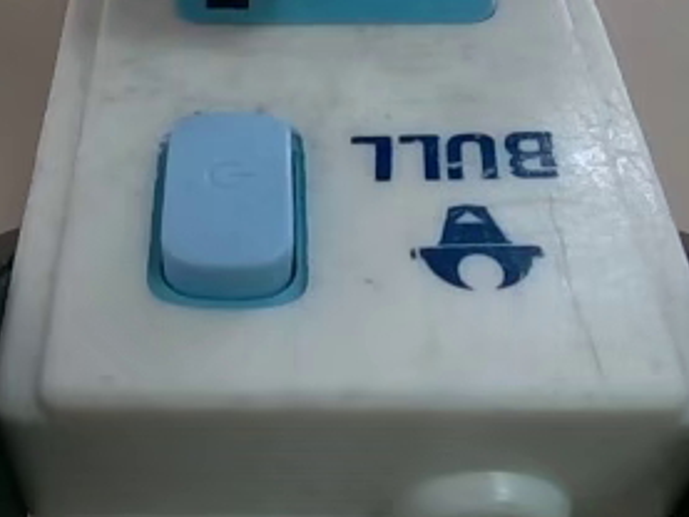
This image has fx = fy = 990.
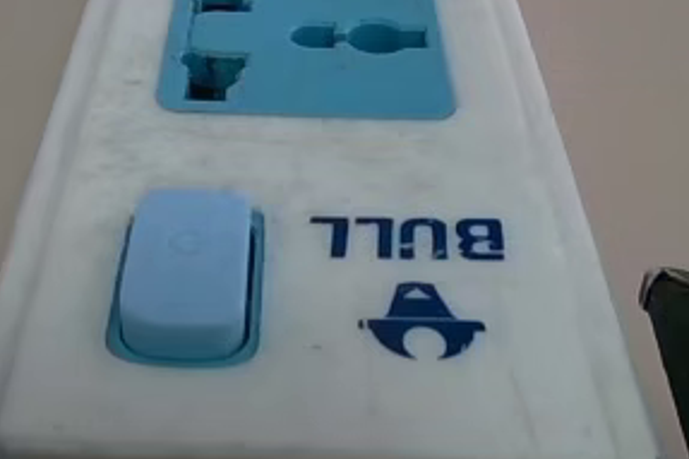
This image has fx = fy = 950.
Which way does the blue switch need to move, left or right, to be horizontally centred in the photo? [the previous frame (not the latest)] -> Right.
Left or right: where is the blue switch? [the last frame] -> Left.
